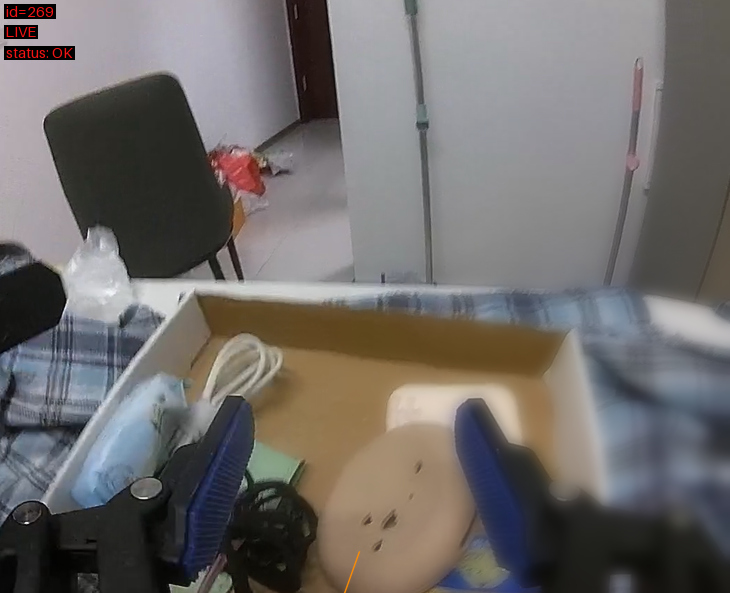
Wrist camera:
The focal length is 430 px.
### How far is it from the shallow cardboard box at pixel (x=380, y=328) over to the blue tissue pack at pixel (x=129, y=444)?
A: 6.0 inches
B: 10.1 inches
A

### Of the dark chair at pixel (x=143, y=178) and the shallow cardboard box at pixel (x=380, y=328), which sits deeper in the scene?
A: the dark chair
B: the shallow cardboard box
A

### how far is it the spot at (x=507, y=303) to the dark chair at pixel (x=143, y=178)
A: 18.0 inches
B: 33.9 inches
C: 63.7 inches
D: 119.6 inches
B

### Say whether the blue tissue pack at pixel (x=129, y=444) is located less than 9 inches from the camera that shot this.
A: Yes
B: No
A

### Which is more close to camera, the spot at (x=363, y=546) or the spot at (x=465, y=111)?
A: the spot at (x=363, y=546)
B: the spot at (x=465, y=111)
A

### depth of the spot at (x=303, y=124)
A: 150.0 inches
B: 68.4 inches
A

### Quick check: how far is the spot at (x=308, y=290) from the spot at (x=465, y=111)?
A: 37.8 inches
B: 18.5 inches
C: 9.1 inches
A

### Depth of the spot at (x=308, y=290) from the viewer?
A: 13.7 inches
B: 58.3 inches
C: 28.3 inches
A

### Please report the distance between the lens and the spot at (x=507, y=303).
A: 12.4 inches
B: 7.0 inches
A

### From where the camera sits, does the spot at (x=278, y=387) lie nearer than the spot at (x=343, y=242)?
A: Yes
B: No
A

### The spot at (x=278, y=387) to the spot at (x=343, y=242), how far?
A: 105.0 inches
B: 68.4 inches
B

